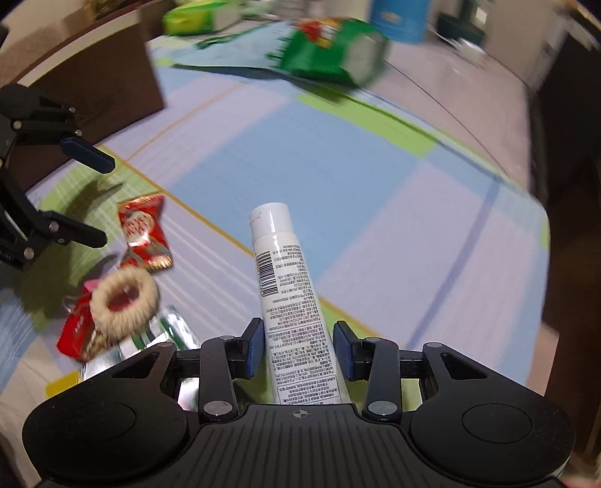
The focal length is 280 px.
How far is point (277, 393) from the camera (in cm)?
11.9
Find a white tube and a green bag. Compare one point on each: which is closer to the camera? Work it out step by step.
White tube: at (286, 293), depth ≈ 13.9 cm
Green bag: at (334, 53), depth ≈ 22.9 cm
Comparison: 13.9 < 22.9
Closer to the camera: white tube
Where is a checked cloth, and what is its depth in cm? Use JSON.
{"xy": [338, 180], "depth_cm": 21.9}
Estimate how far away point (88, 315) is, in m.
0.145
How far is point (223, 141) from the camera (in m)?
0.239
